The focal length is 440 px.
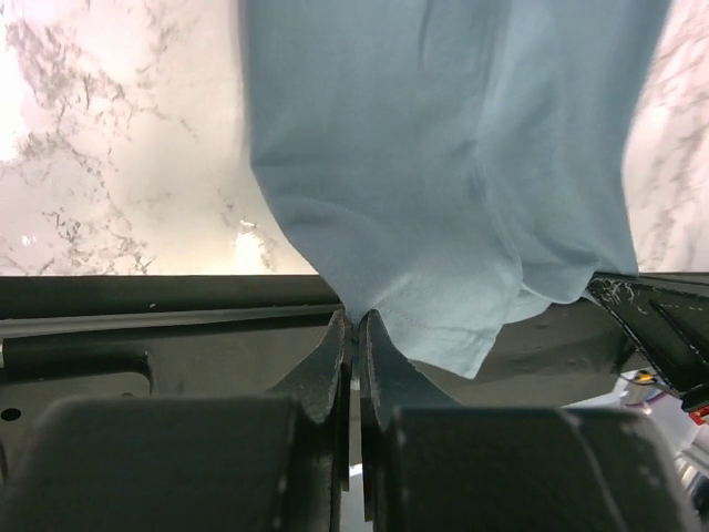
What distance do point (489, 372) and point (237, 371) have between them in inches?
7.82

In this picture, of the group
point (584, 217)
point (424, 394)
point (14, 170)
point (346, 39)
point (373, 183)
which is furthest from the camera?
point (584, 217)

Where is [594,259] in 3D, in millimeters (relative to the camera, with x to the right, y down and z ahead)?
(140, -5, 259)

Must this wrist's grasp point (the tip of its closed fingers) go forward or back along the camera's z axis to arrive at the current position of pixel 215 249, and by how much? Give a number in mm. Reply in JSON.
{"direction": "forward", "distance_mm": 43}

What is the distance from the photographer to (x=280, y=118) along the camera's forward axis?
177 mm

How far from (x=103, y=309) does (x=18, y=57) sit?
0.314 feet

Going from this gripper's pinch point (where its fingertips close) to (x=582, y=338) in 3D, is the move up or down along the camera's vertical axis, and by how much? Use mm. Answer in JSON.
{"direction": "down", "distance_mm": 44}

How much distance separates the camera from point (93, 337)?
7.21 inches

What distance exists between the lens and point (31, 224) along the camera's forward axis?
0.156m

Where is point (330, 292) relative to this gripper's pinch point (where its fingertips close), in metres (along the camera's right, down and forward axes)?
(-0.014, -0.006, 0.086)

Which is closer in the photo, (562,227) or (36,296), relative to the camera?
(36,296)

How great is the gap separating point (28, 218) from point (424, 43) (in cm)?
17.4

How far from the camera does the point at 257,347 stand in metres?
0.223

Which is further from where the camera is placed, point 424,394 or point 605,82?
point 605,82

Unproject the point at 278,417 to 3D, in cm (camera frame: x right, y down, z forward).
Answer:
(-0.6, 1.2, 3.4)

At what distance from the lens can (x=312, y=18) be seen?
0.168m

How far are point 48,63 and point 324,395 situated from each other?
0.468 feet

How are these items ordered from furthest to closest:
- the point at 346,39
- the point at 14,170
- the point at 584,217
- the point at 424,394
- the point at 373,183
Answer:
the point at 584,217
the point at 373,183
the point at 346,39
the point at 14,170
the point at 424,394

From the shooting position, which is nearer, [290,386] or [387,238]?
[290,386]

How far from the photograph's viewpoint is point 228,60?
0.533 feet

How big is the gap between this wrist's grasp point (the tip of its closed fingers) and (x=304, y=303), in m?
0.084

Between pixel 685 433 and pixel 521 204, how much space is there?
0.634 metres

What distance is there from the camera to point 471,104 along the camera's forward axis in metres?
0.214

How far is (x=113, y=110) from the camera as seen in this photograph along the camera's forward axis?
15.2 cm

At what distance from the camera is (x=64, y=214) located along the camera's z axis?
0.159m

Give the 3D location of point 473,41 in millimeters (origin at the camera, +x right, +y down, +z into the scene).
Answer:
(53, -106, 203)

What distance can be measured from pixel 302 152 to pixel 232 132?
30 millimetres
